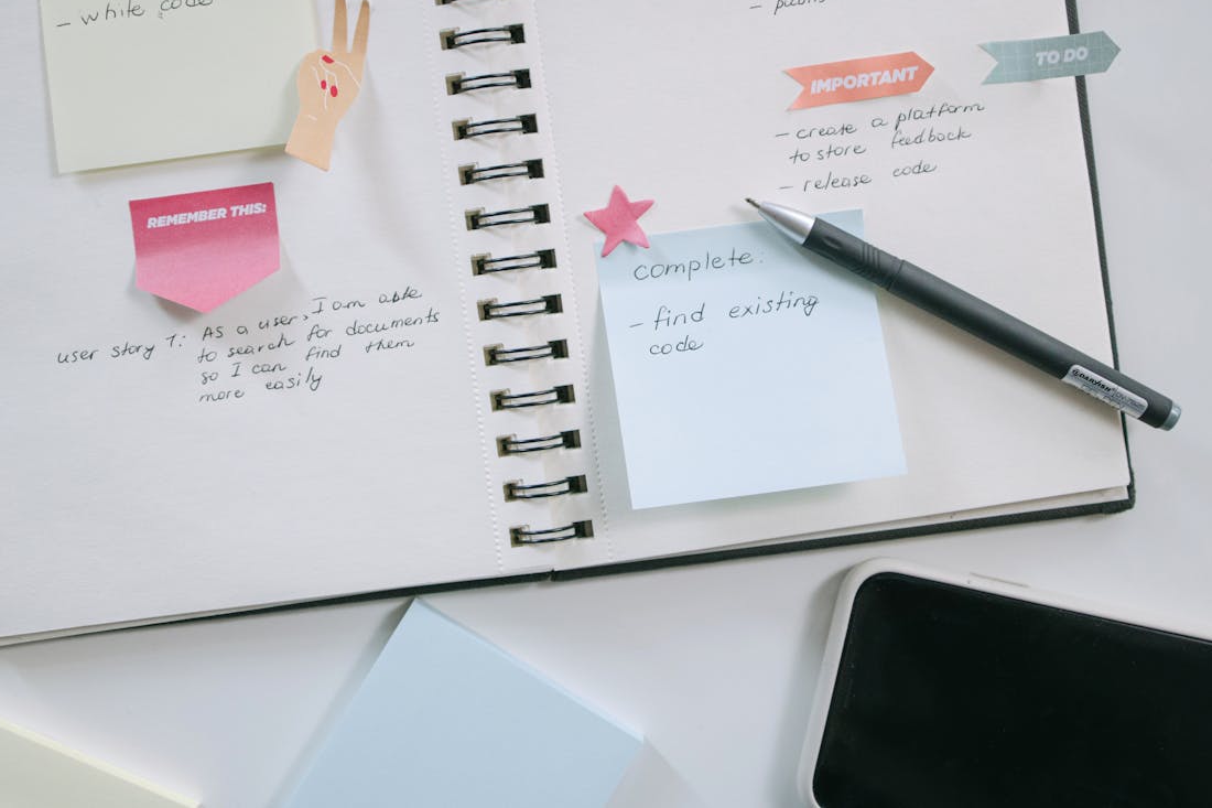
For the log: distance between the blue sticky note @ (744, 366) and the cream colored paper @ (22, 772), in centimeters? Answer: 23.5 centimeters.
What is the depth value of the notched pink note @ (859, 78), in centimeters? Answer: 33.5 centimeters.
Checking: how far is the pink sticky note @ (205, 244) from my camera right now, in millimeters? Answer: 331 millimeters.
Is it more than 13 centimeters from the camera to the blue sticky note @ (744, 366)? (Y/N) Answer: Y.
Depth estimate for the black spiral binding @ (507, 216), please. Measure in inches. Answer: 13.1 inches.
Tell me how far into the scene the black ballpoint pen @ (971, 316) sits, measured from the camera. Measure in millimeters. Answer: 328 millimeters.
